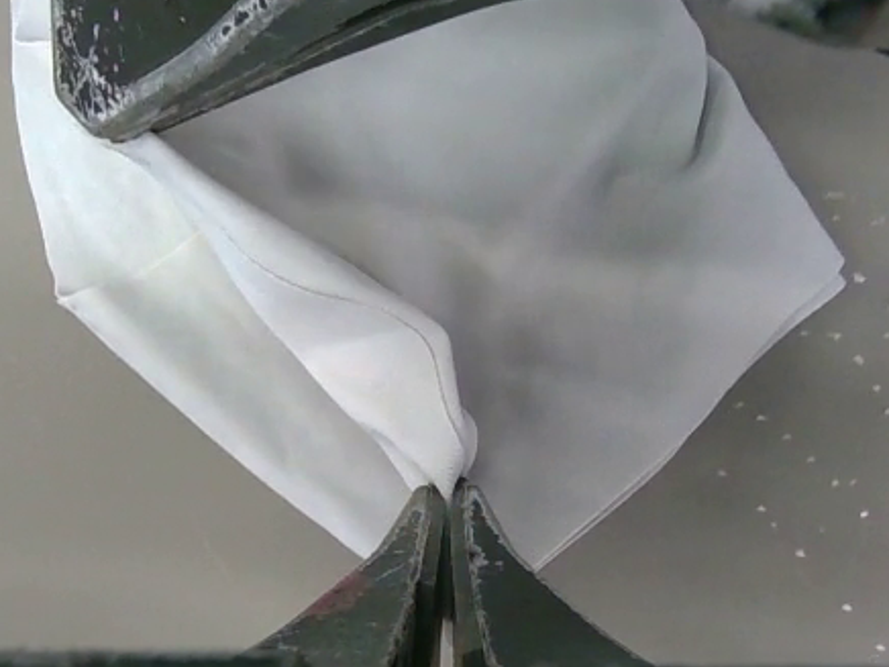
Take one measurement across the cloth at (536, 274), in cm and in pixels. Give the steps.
True span ≈ 18.8 cm
Edge pixels: (37, 207), (809, 312)
Span in pixels = √((809 - 37)² + (312 - 207)²) = 779 px
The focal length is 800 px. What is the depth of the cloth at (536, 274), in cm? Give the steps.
Depth = focal length · true span / span in pixels = 800 · 18.8 / 779 = 19.3 cm
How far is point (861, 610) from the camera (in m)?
0.213
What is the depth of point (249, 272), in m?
0.157
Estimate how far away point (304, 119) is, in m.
0.184
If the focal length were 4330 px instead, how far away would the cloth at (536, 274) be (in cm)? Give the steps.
Depth = focal length · true span / span in pixels = 4330 · 18.8 / 779 = 104.5 cm
